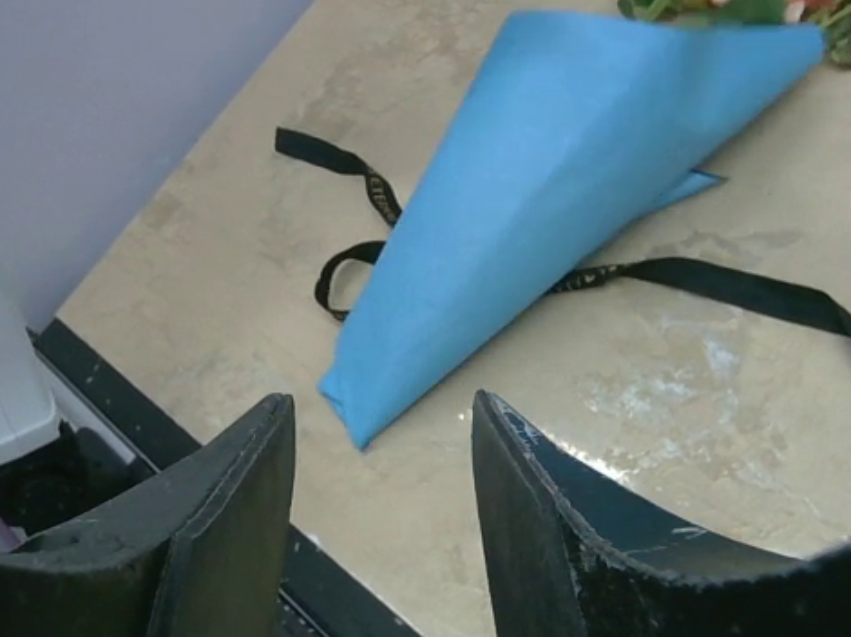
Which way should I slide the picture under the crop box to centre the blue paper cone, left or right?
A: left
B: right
A
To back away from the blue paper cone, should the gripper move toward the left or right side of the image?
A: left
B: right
A
